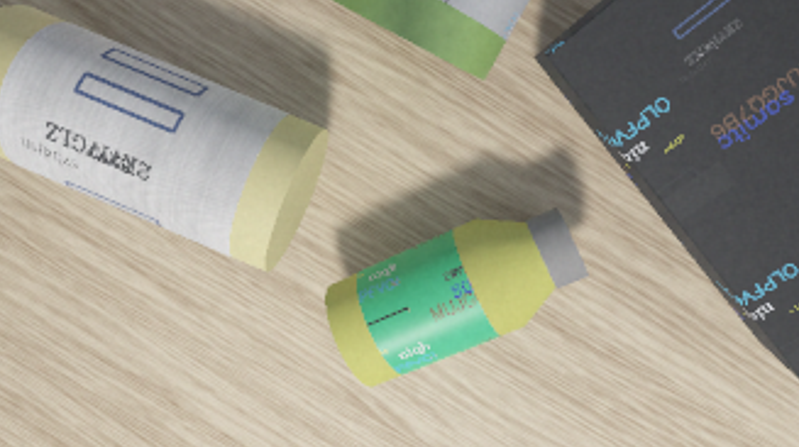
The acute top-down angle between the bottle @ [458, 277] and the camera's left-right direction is 27°.
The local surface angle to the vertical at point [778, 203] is 90°.
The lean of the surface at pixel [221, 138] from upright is 53°.
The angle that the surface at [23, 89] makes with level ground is 14°.
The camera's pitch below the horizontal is 75°.
